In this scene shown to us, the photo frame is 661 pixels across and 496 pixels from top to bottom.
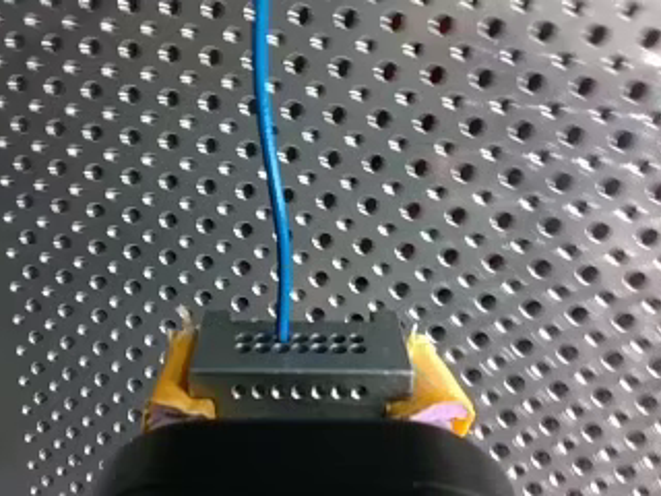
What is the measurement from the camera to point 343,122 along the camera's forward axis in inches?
11.16

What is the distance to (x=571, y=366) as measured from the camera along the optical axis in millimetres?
302

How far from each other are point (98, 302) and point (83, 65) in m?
0.124

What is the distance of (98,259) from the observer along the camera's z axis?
325 mm

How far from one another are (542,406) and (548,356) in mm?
27

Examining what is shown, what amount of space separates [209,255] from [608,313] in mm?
190

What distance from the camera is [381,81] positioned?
0.904 ft

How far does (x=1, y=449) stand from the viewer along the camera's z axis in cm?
37.7

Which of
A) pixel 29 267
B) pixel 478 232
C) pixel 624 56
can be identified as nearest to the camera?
pixel 624 56

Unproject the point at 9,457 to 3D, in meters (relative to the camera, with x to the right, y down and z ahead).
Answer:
(-0.202, 0.132, 0.378)

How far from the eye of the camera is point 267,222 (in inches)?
11.93

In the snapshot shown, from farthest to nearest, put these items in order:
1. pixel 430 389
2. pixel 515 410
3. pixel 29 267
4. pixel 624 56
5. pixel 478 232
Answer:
pixel 29 267, pixel 515 410, pixel 478 232, pixel 624 56, pixel 430 389

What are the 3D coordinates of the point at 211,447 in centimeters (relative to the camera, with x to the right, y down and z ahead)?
(-1.5, 2.5, 7.8)

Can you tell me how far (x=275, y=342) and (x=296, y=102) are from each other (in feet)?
0.607

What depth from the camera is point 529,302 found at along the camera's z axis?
29.8 centimetres

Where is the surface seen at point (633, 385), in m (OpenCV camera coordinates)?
(0.142, 0.065, 0.301)

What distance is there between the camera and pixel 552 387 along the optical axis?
0.308m

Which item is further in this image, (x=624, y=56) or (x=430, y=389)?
(x=624, y=56)

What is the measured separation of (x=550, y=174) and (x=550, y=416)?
12.0 centimetres

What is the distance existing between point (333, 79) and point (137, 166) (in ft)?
0.349

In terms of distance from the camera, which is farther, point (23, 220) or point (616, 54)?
point (23, 220)

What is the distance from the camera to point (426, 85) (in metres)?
0.273

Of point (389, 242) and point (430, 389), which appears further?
point (389, 242)
